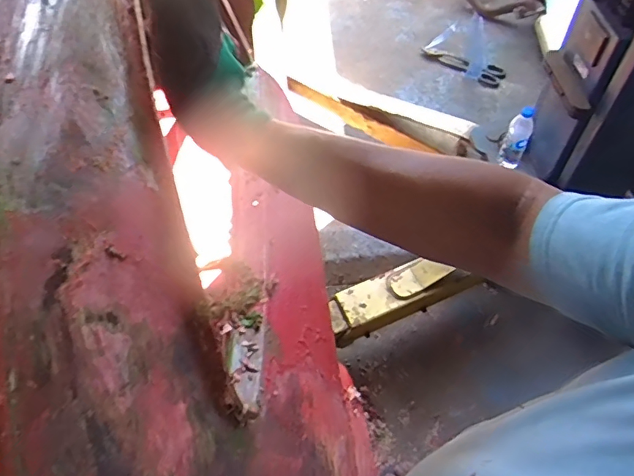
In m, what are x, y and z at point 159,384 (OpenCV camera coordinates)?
(-0.121, 0.113, 0.386)

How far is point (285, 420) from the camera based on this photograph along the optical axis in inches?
21.43

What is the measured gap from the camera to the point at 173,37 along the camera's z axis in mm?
352

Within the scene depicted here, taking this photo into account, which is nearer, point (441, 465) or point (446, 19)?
point (441, 465)

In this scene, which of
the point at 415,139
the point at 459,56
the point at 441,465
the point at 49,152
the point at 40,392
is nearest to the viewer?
the point at 40,392

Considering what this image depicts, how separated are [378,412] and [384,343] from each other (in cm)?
21.0

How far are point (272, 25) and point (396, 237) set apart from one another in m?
1.66

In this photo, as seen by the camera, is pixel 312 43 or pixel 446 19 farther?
pixel 446 19

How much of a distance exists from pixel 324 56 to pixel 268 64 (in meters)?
0.35

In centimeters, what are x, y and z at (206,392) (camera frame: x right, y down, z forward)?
(-9.6, 13.4, 43.2)

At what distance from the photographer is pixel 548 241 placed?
333 millimetres

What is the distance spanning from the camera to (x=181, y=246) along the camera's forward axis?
450mm

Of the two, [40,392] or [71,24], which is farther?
[71,24]

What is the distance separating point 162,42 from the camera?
1.149ft

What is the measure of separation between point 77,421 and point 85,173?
17.6 centimetres

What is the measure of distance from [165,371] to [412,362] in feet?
3.92

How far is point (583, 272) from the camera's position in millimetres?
306

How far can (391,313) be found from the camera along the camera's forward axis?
1342 millimetres

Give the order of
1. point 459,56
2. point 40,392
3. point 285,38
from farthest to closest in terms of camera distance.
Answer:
point 459,56
point 285,38
point 40,392

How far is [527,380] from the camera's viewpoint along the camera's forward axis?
1.41m

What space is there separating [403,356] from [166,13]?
51.71 inches

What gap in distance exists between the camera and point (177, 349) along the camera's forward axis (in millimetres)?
414

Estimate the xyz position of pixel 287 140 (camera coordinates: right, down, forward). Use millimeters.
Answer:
(-23, -76, 386)
